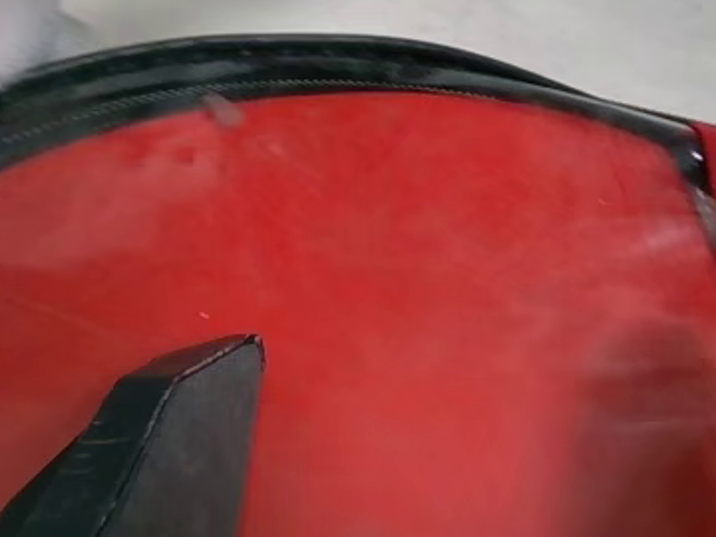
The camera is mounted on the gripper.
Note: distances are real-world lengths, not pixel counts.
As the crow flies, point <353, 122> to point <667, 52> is 0.085 m.
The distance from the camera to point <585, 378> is 0.109 m.
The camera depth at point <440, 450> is 0.105 m.
